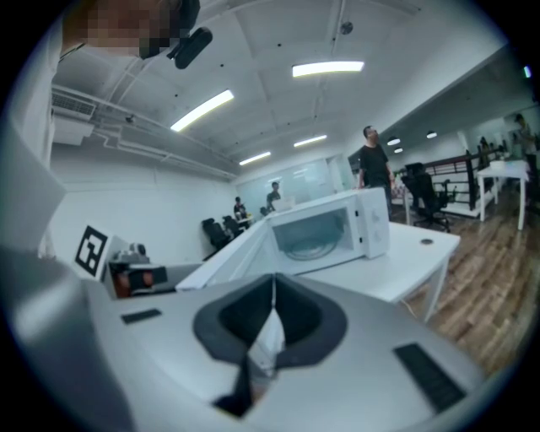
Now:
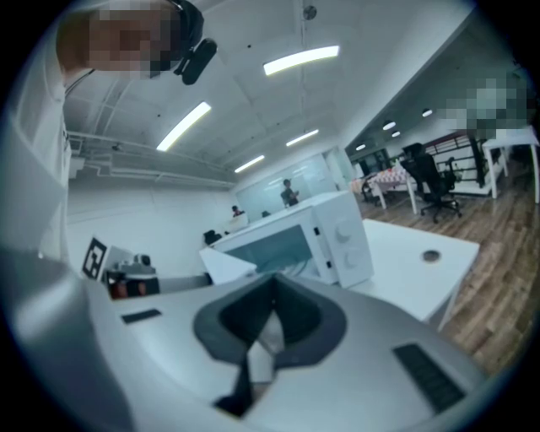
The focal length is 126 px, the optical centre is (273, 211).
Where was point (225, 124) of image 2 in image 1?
[238, 115]
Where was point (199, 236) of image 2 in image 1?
[197, 223]
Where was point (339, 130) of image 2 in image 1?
[346, 139]
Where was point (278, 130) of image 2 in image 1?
[287, 130]
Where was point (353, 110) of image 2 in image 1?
[363, 123]
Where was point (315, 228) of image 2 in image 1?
[356, 211]
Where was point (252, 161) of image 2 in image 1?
[258, 156]
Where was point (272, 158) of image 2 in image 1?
[278, 156]
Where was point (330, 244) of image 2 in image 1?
[367, 222]
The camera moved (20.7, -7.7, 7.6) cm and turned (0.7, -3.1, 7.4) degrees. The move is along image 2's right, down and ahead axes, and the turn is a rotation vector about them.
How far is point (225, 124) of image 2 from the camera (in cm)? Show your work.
In image 1: (238, 115)
Lens distortion: too large to triangulate
Estimated depth ≈ 317.7 cm
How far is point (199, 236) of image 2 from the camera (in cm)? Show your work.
In image 1: (197, 223)
Lens distortion: too large to triangulate
Estimated depth ≈ 333.3 cm
